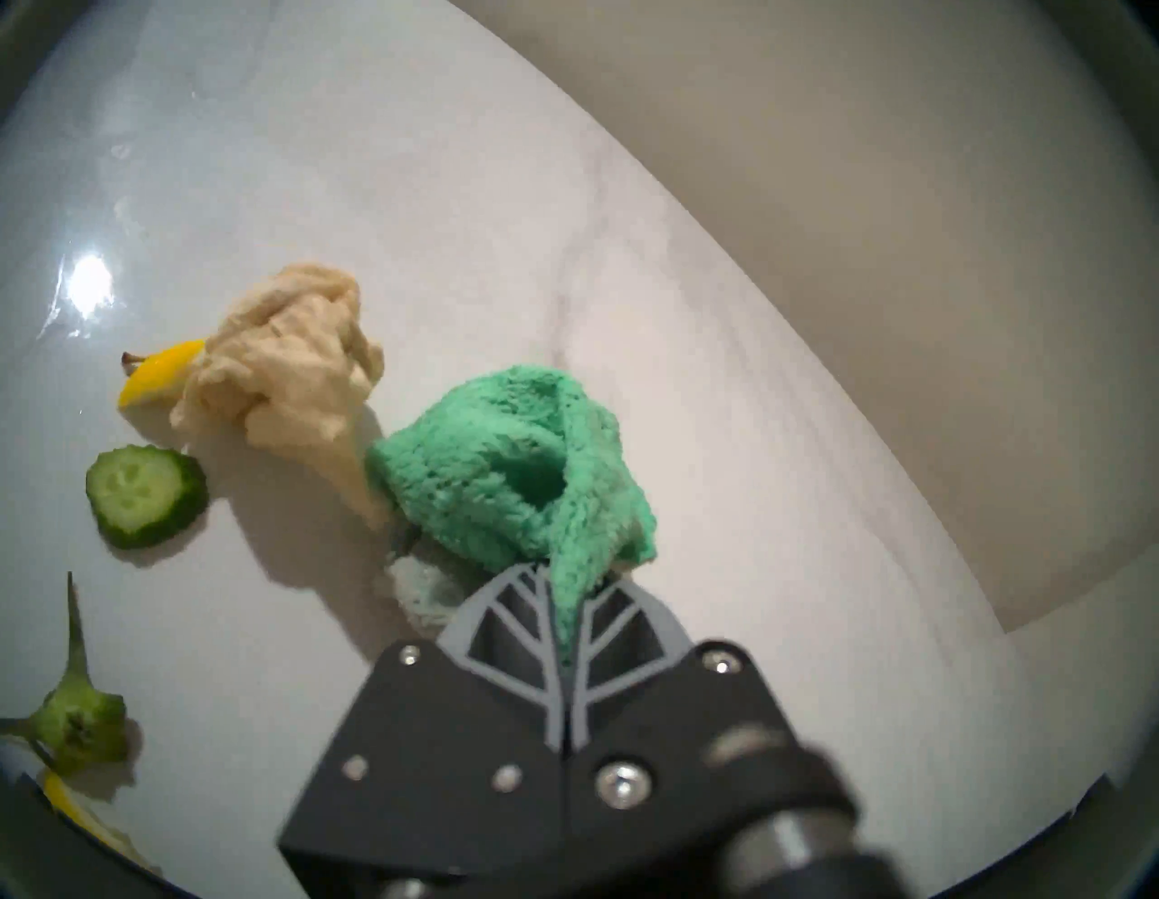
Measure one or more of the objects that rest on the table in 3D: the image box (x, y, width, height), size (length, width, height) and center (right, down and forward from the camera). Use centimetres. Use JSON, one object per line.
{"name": "beige cloth", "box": [171, 264, 221, 266], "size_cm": [6.1, 4.2, 4.7], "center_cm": [-6.8, -1.4, 11.2]}

